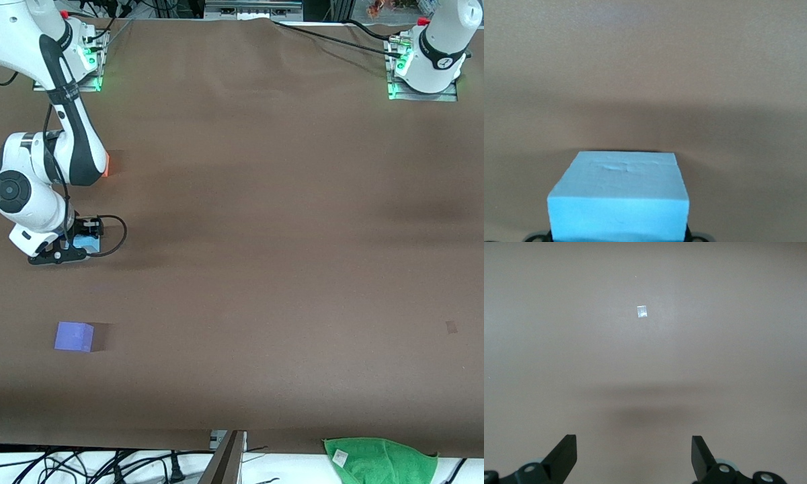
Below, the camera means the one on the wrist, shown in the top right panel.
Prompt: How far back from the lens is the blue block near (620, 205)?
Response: I'd say 10.2 centimetres.

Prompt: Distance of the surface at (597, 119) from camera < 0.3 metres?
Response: yes

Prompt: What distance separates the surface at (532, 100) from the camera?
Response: Maybe 16.4 centimetres.

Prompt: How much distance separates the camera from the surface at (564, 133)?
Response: Roughly 16.9 centimetres from the viewpoint.

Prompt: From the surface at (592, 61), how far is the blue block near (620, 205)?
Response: About 9.6 centimetres, straight-line.

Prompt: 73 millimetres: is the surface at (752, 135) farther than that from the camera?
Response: yes

